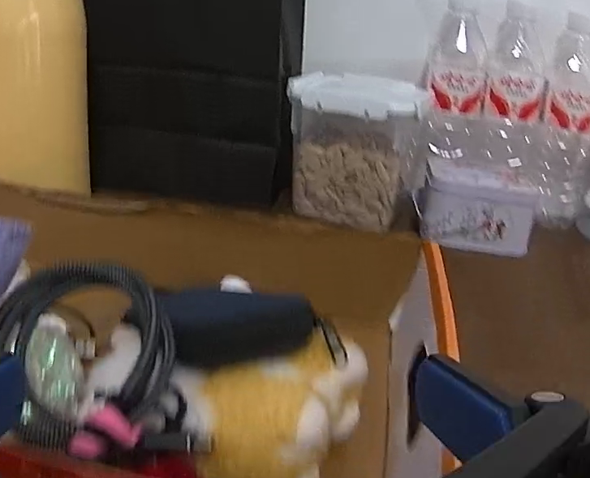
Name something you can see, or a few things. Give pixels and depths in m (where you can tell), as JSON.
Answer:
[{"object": "coiled black cable", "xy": [91, 303]}, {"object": "yellow plush toy", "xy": [263, 416], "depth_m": 0.234}, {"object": "dark blue pouch", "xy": [238, 319], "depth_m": 0.261}]

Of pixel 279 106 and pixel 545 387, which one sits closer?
pixel 545 387

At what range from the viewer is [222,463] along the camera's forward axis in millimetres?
227

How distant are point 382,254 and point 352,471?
0.14 m

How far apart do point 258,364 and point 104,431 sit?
74 mm

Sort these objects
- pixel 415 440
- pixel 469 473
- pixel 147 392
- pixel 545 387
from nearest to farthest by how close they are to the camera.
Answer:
1. pixel 469 473
2. pixel 147 392
3. pixel 415 440
4. pixel 545 387

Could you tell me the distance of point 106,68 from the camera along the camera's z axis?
570 mm

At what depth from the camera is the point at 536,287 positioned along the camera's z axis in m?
0.48

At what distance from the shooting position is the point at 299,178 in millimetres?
561

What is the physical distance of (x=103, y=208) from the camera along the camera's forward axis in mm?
393

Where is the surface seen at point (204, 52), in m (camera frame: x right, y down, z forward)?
(-0.083, -0.175, 0.543)

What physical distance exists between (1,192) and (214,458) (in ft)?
0.91

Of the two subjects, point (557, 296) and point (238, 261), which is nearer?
point (238, 261)

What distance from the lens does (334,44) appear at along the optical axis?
0.63m

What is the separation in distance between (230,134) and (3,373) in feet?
1.54

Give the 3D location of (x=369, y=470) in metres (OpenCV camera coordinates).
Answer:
(0.039, 0.114, 0.283)

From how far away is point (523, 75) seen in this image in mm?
561

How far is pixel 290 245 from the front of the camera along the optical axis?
38.5cm
